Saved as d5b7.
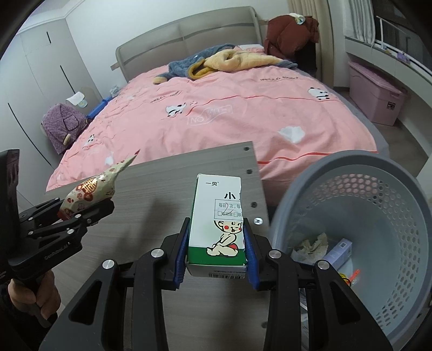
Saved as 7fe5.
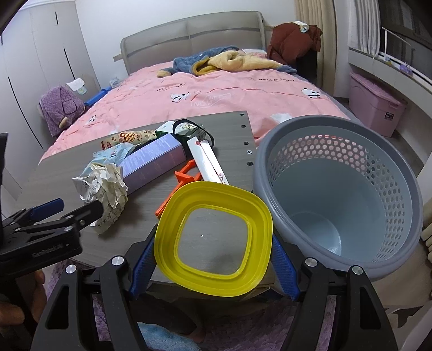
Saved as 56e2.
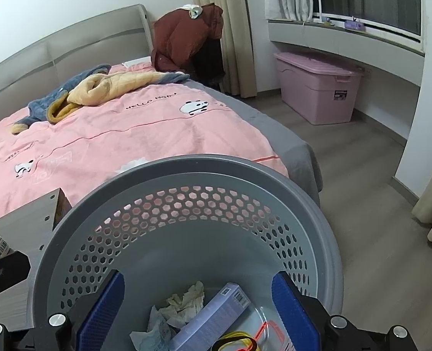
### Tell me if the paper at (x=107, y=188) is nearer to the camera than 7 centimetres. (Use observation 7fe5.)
No

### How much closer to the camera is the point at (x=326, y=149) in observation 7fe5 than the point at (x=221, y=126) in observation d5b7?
13.4 centimetres

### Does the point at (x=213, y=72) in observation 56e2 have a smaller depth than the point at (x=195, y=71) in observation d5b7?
No

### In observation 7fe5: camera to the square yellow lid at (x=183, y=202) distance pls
About 11.3 centimetres

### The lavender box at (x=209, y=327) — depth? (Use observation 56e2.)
About 29.5 centimetres

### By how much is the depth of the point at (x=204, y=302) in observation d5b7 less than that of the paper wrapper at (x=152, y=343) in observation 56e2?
11.2 centimetres

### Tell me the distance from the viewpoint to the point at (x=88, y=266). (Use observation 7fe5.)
About 15.6 centimetres

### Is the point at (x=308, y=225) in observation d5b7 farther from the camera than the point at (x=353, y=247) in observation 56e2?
No

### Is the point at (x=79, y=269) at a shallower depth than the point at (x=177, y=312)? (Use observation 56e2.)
Yes

